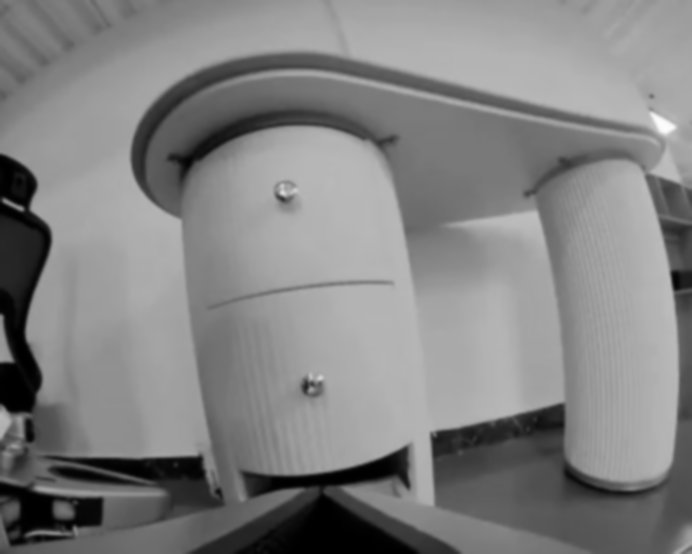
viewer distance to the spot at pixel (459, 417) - 75 centimeters
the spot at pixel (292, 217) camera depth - 33 centimeters
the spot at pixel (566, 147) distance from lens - 47 centimeters
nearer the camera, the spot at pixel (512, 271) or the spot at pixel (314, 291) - the spot at pixel (314, 291)
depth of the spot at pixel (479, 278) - 86 centimeters
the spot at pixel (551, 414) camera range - 75 centimeters
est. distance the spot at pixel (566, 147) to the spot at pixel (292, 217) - 54 centimeters
